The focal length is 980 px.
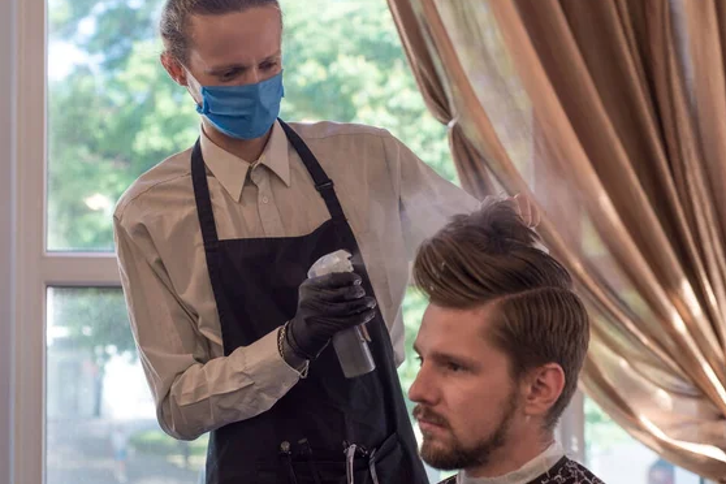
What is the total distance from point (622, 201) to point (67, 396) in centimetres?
164

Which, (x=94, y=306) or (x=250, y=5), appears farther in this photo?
(x=94, y=306)

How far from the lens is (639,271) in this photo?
2.57m

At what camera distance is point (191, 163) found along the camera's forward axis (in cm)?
199

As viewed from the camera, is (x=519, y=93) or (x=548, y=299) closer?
(x=548, y=299)

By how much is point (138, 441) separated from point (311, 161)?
1200 millimetres

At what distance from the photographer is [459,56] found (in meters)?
2.61

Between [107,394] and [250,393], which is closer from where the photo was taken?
[250,393]

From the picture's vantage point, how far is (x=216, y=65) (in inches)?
72.8

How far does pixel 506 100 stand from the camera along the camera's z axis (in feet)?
8.60

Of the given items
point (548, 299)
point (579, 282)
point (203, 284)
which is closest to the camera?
point (548, 299)

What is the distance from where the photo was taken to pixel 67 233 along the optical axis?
9.19 ft

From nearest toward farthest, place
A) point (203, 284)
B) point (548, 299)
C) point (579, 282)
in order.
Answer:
point (548, 299) → point (203, 284) → point (579, 282)

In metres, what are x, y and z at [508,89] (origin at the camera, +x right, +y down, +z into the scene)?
(0.39, -0.41, 2.62)

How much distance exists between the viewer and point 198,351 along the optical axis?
1990 millimetres

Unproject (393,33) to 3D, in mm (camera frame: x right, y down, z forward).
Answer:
(89, -610, 2854)

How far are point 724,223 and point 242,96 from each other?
4.71 feet

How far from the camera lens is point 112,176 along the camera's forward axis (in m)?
2.83

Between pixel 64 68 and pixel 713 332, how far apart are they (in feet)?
6.40

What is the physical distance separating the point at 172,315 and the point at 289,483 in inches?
15.9

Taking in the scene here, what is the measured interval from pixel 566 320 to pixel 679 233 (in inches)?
45.9

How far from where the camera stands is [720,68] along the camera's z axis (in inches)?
103

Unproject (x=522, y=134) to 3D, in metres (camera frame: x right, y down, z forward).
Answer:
(0.43, -0.29, 2.61)
